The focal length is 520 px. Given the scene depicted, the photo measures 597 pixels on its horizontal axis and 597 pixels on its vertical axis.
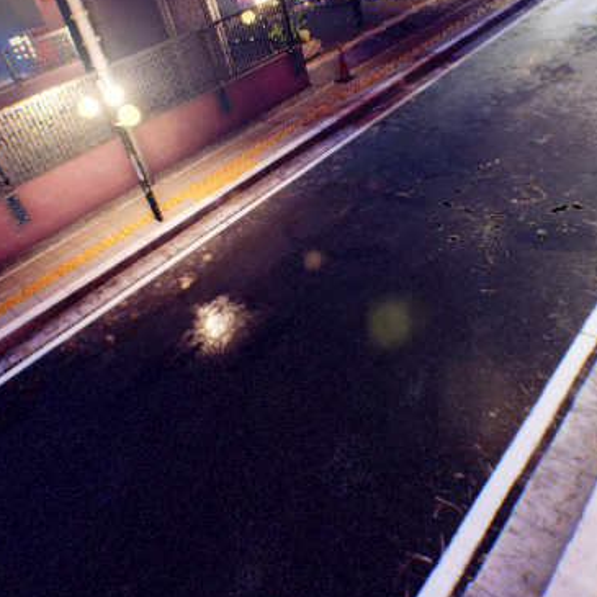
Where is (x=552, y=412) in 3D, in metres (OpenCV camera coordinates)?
(1.98, 0.86, 4.42)

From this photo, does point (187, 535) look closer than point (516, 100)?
Yes

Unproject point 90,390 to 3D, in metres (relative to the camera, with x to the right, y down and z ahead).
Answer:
(-2.31, 0.98, 5.86)

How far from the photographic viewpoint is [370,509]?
415 centimetres

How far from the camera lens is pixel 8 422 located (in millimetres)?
5751

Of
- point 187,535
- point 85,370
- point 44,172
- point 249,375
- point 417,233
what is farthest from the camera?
point 44,172

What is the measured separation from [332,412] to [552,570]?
1.91 metres

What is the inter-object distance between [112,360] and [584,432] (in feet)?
15.6

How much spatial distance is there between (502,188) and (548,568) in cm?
485

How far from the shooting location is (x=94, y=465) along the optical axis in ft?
16.5

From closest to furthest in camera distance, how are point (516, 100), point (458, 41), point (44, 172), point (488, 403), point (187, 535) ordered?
1. point (187, 535)
2. point (488, 403)
3. point (44, 172)
4. point (516, 100)
5. point (458, 41)

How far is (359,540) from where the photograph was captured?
4.00 m

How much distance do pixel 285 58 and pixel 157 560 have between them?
1032 centimetres

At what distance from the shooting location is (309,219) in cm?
765

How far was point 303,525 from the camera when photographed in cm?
417

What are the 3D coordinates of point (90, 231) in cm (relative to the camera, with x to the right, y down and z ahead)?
(-356, -117, 865)

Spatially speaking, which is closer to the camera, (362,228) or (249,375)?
(249,375)

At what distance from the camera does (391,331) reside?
5.51 meters

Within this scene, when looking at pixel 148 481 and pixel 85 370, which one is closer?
pixel 148 481

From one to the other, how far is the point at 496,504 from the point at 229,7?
27.9 m

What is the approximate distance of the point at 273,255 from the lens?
7119 mm

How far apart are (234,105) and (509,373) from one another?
325 inches

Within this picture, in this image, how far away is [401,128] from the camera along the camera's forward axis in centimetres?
950
